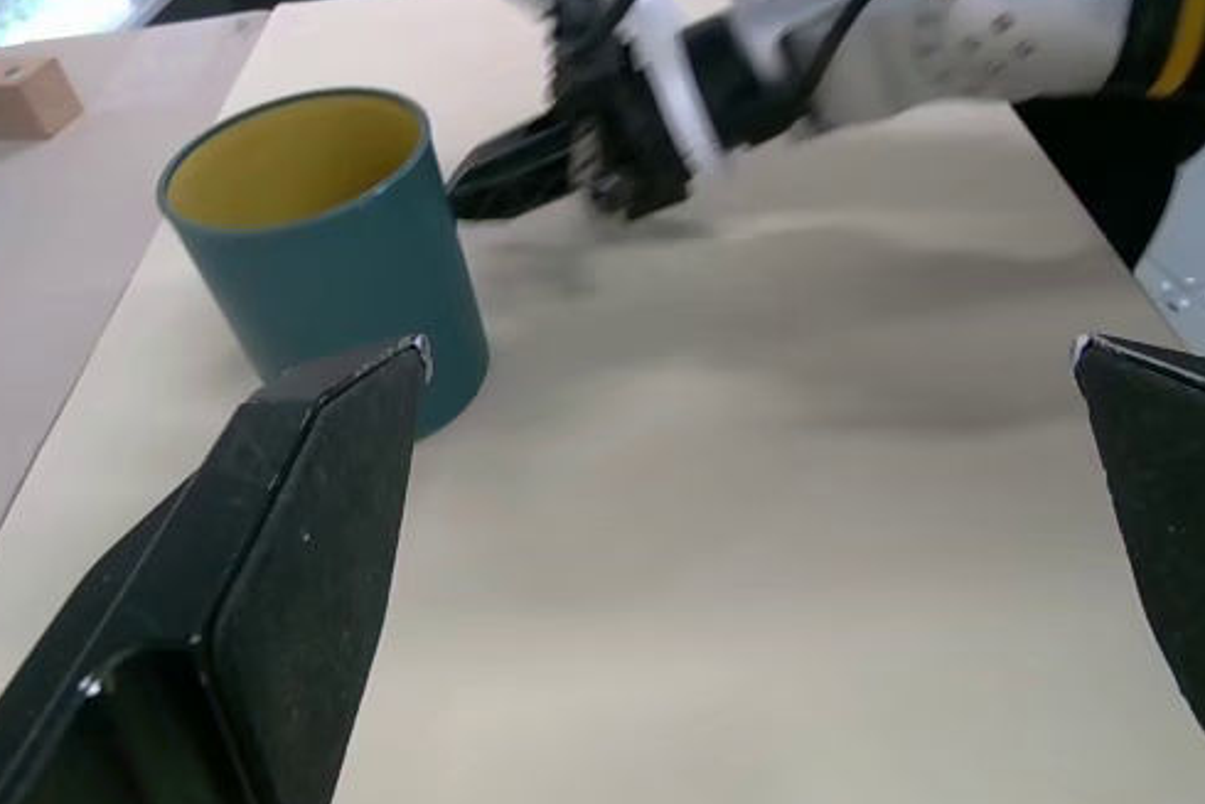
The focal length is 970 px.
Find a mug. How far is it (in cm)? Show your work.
Location: (320, 261)
Edge pixels: (219, 303), (457, 239)
Size in pixels = sqrt((457 - 219)**2 + (303 - 239)**2) = 246 px
Physical size ~ 7.7 cm
Depth = focal length * physical size / size in pixels = 970 * 7.7 / 246 = 30.4 cm
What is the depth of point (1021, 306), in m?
0.354
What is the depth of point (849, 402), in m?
0.326
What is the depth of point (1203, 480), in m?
0.081
